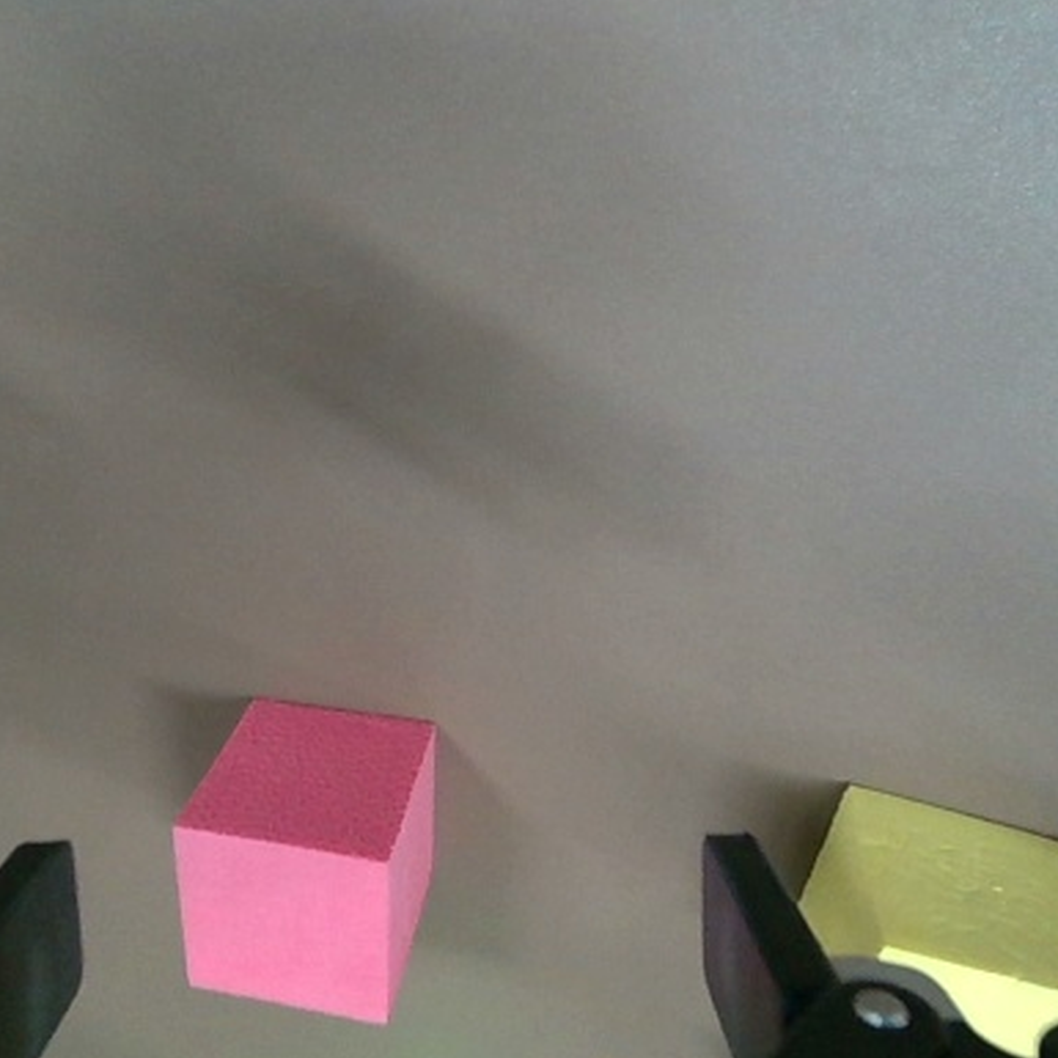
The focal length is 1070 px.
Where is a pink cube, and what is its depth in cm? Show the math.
Pixel: (306, 825)
Endpoints: (277, 1000), (326, 710)
Apparent size = √((326 - 277)² + (1000 - 710)²) = 294 px
Real size ≈ 7.8 cm
Distance from the camera = focal length × real size / apparent size = 1070 × 7.8 / 294 = 28.4 cm
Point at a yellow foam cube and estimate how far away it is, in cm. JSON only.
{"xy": [979, 902], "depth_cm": 25.4}
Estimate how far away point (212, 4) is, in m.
0.258
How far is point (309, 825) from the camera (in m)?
0.273
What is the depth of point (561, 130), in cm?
25.2
